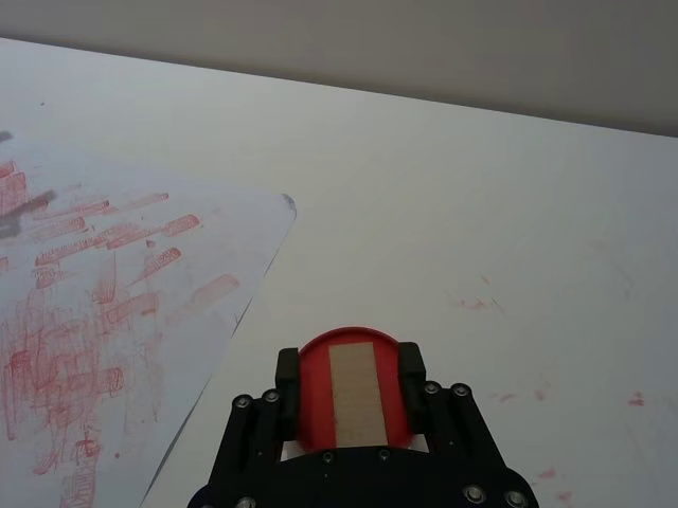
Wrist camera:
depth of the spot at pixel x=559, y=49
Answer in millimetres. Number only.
300
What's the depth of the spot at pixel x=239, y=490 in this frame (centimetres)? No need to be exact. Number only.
10
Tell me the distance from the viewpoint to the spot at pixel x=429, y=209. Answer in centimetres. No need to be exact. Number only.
27
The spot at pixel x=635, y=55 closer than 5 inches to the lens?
Nope
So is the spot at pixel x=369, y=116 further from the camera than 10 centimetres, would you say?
Yep
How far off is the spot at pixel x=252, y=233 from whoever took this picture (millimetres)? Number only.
258
